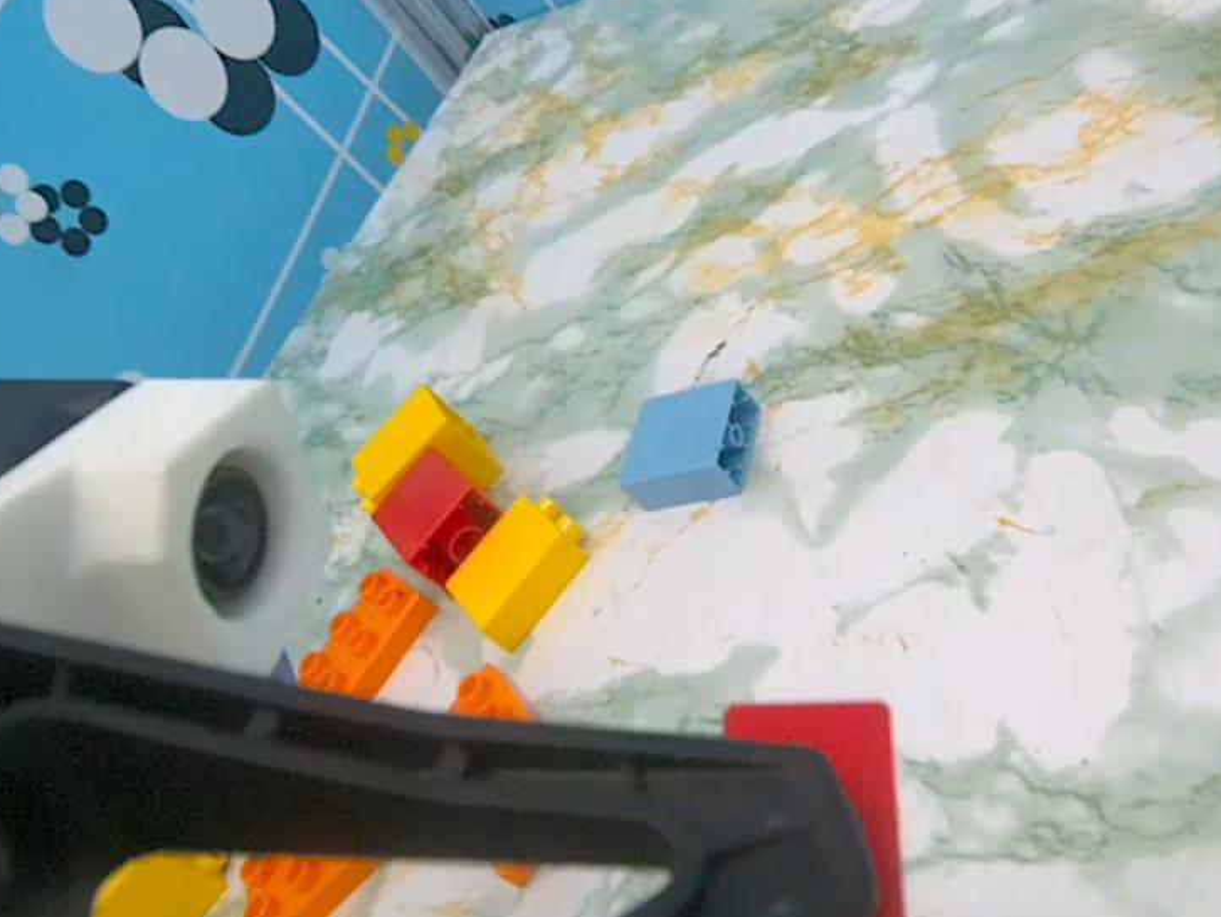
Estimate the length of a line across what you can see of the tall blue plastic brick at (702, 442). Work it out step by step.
Physical span ≈ 4.1 cm
Endpoints: (627, 455), (756, 434)
Span in pixels = sqrt((756 - 627)^2 + (455 - 434)^2) = 131 px
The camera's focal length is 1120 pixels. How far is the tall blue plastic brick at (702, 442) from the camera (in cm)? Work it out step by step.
Distance from the camera = focal length * physical span / span in pixels = 1120 * 4.1 / 131 = 35.1 cm
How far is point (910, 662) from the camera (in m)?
0.282
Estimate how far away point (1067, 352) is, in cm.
31.3
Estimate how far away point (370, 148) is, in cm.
72.0
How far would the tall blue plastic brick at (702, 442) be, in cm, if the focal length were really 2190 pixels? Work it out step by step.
Distance from the camera = focal length * physical span / span in pixels = 2190 * 4.1 / 131 = 68.5 cm
